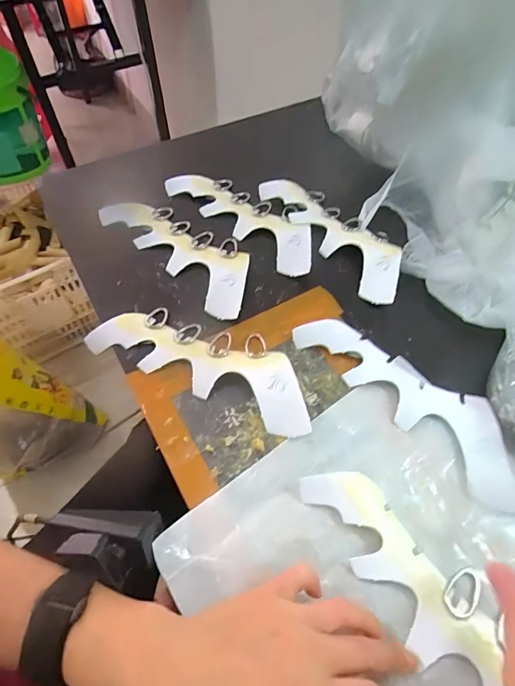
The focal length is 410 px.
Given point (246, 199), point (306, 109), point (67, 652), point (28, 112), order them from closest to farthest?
point (67, 652), point (246, 199), point (306, 109), point (28, 112)

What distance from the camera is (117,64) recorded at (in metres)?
1.271

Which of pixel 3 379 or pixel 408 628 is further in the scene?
pixel 3 379

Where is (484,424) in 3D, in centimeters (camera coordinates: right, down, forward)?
(19.6, 7.1, 35.4)

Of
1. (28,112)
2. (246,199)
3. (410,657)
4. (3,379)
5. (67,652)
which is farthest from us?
(28,112)

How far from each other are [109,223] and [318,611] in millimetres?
449

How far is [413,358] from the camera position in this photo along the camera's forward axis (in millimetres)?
394

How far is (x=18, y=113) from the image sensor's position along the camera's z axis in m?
1.103

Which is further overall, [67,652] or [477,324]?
[477,324]

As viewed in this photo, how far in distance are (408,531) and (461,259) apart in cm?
29.1

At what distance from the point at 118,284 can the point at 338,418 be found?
272 mm

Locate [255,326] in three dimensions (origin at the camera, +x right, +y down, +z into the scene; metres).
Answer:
(-0.002, -0.017, 0.412)

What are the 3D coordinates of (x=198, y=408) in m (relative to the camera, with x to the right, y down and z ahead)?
(-0.052, 0.057, 0.359)

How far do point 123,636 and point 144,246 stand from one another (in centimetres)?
37.8

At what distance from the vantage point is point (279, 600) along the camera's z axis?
0.822 feet

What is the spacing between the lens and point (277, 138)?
2.346 feet

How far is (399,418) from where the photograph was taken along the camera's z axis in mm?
353

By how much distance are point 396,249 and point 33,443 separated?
875 mm

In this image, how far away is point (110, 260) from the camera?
462mm

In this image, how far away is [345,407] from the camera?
36.0 centimetres

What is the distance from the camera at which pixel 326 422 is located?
351 millimetres

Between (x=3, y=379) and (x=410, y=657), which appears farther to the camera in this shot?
(x=3, y=379)

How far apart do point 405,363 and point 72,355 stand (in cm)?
112.9
